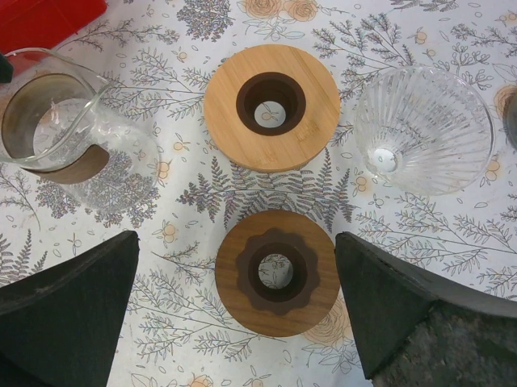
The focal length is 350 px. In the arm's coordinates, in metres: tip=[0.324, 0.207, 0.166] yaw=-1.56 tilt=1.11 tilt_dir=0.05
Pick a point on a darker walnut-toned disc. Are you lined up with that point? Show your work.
Darker walnut-toned disc: at (278, 312)
Going straight down, the gripper lands at: (249, 258)
Offset right in the picture ≈ 0.022 m
Offset up in the picture ≈ -0.041 m
Picture right, in the arm's axes = (cos(yaw), sin(yaw)) = (cos(-1.56), sin(-1.56)) = (0.011, -1.000)
Picture up, in the arm's axes = (-sin(yaw), cos(yaw)) = (1.000, 0.011)
Move = offset right · picture right + offset up · picture up = 0.022 · (0.011, -1.000) + (-0.041) · (1.000, 0.011) = (-0.041, -0.022) m
Goal = tip + move = (0.324, 0.207) + (-0.041, -0.022) = (0.283, 0.185) m
Distance to move = √((-0.041)² + (-0.022)²) = 0.047 m
Lined up (within 0.02 m)? 0.047 ≥ 0.02, so no
